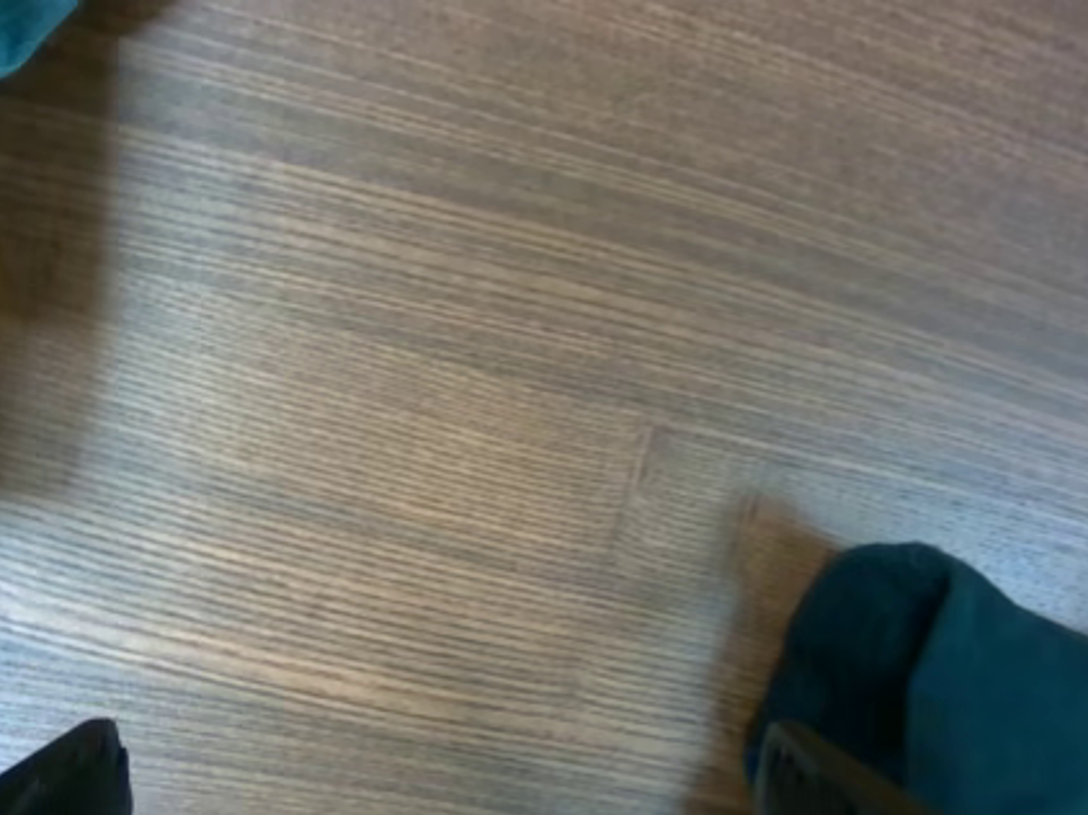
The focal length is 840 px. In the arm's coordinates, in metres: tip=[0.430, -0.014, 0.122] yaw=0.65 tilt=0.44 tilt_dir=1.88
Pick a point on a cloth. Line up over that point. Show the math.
Cloth: pixel (1081, 749)
Where the gripper would land: (370, 568)
Gap right in the image: about 0.195 m
Gap up in the image: about -0.050 m
Image right, in the arm's axes = (cos(yaw), sin(yaw)) = (cos(0.65), sin(0.65)) = (0.796, 0.605)
Image up, in the arm's axes = (-sin(yaw), cos(yaw)) = (-0.605, 0.796)
Move = gap right * image right + gap up * image up = 0.195 * (0.796, 0.605) + (-0.050) * (-0.605, 0.796) = (0.185, 0.078) m
Target = tip + move = (0.430, -0.014) + (0.185, 0.078) = (0.615, 0.064) m
Distance to move = sqrt(0.185^2 + 0.078^2) = 0.201 m
Lined up before the move (within 0.02 m)? 0.201 >= 0.02, so no
